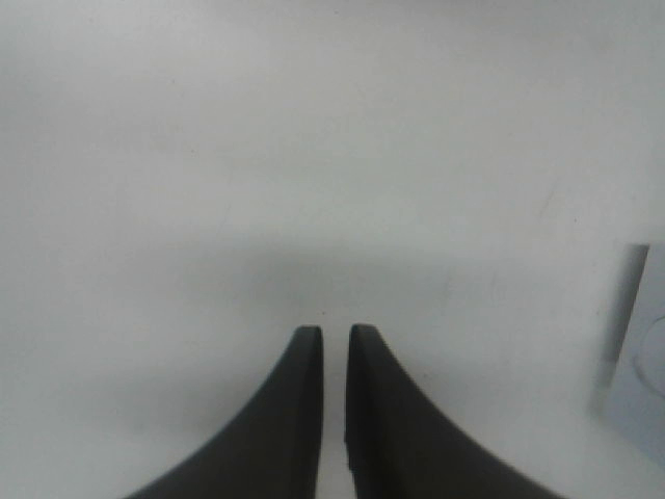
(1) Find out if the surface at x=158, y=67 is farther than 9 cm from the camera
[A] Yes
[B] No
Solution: A
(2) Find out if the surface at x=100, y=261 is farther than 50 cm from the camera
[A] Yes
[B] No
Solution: B
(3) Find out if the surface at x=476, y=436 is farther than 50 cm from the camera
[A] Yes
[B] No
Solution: B
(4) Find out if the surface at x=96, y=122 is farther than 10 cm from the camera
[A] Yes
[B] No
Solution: A
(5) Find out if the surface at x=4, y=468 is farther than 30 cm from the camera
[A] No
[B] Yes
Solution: A
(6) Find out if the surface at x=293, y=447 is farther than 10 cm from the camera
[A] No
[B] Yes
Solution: A
